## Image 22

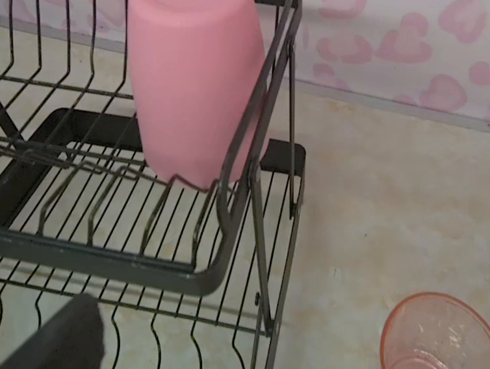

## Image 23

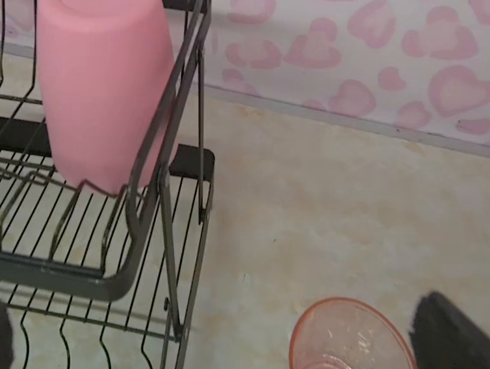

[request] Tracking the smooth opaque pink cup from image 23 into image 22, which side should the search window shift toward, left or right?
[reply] Right.
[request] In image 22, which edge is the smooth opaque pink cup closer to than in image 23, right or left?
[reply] Right.
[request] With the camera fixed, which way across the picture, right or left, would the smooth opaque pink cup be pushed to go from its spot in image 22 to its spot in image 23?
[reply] Left.
